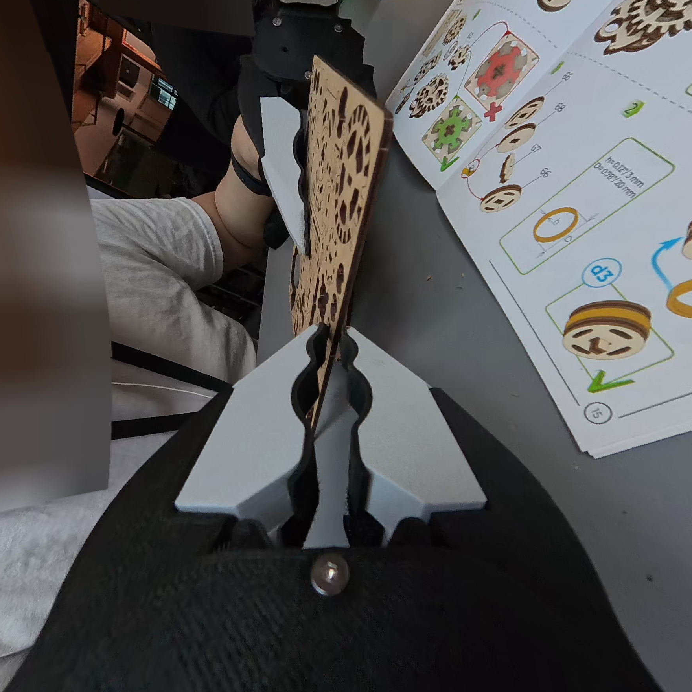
Relative to the camera, is the sheet located at (342, 180) nearer than the spot at pixel (258, 388)? (yes/no)
No
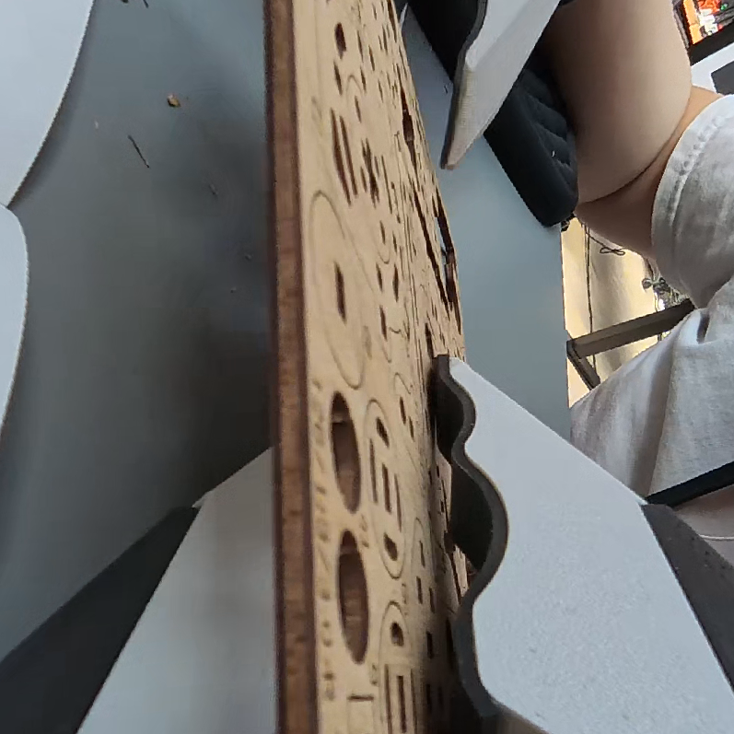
Relative to the camera, is the spot at pixel (702, 284) nearer than the grey table located at (179, 84)? (yes/no)
No
